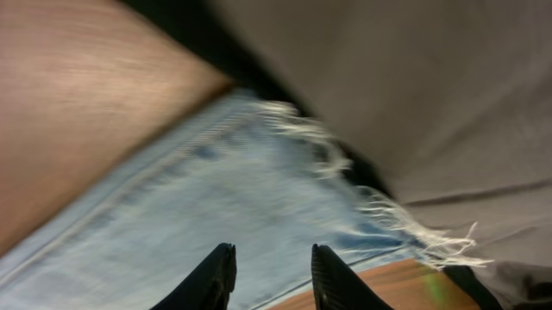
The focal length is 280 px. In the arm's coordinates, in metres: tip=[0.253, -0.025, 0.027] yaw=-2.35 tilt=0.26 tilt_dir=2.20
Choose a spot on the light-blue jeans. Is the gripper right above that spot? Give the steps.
Light-blue jeans: at (228, 182)
Spot straight below the gripper: (277, 179)
Error right in the image ≈ -0.022 m
Error up in the image ≈ -0.003 m
Image right, in the arm's axes = (cos(yaw), sin(yaw)) = (cos(-2.35), sin(-2.35)) = (-0.703, -0.711)
Image up, in the arm's axes = (-sin(yaw), cos(yaw)) = (0.711, -0.703)
Move = error right × image right + error up × image up = -0.022 × (-0.703, -0.711) + (-0.003) × (0.711, -0.703) = (0.013, 0.018) m
Goal = tip + move = (0.253, -0.025) + (0.013, 0.018) = (0.266, -0.007) m
Distance to move = √(0.013² + 0.018²) = 0.022 m
Lined up (within 0.02 m)? 0.022 ≥ 0.02, so no
